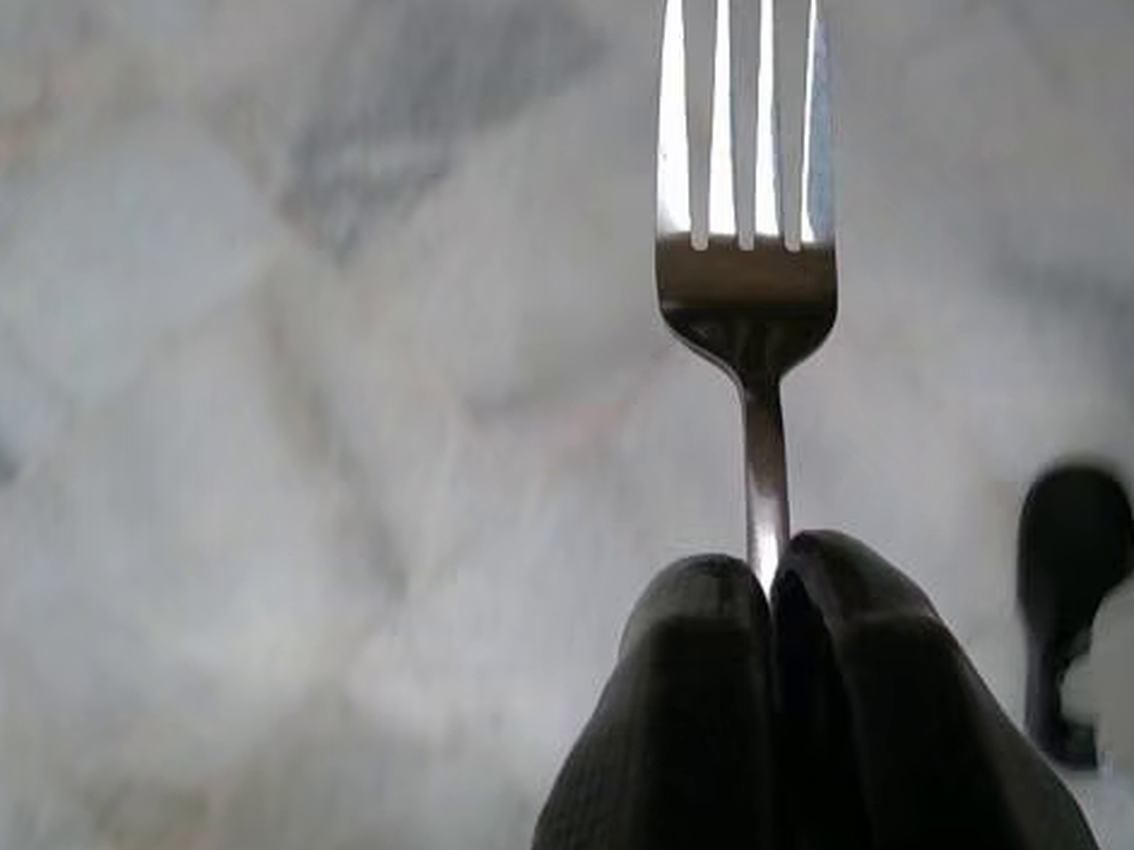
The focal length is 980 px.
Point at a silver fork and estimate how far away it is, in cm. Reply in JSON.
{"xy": [749, 302], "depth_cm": 12.2}
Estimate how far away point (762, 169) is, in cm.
12.1
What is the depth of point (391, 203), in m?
0.699
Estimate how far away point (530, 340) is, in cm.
68.1
